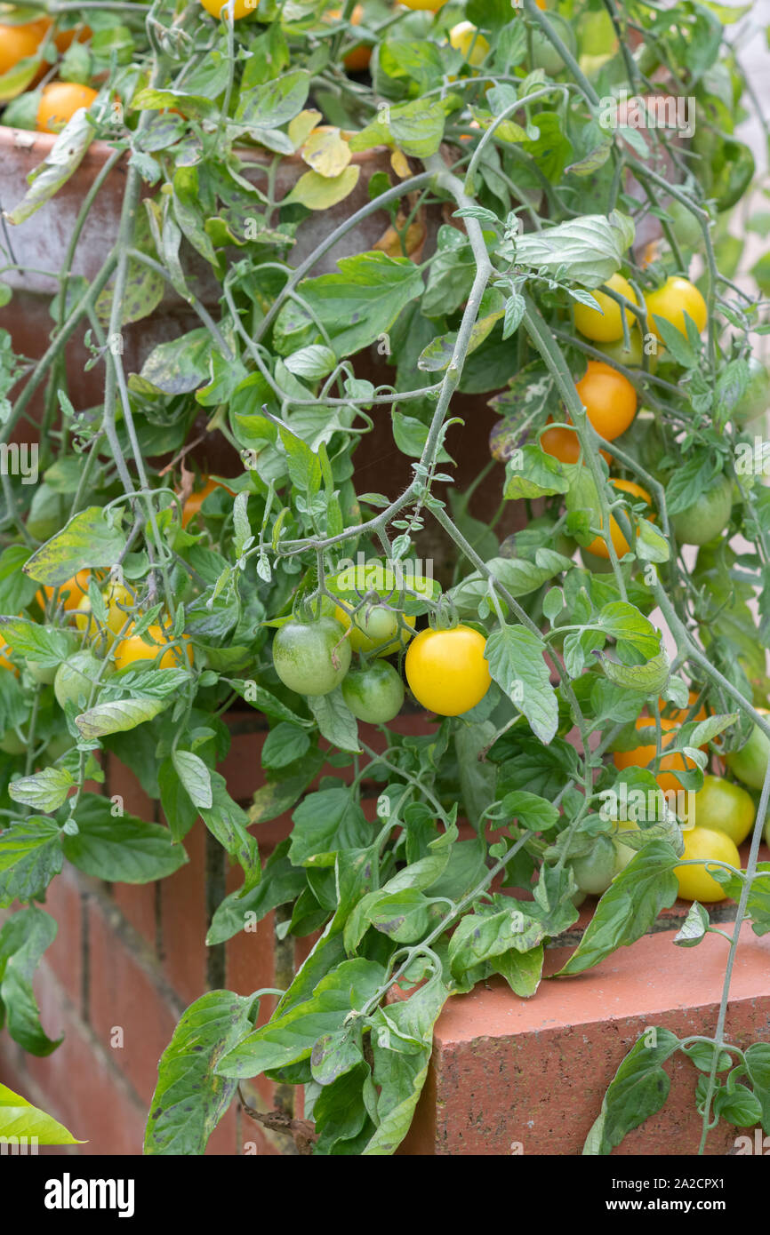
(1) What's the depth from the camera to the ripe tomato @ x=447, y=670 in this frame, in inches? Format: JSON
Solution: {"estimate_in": 22.2}
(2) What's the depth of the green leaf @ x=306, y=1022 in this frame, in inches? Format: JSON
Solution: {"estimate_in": 22.6}
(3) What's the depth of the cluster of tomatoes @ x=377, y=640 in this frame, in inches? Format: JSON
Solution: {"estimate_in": 23.6}
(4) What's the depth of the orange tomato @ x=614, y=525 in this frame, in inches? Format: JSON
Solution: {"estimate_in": 26.4}
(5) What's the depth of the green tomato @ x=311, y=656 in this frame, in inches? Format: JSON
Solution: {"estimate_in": 22.3}
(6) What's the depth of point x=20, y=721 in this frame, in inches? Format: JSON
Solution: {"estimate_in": 26.8}
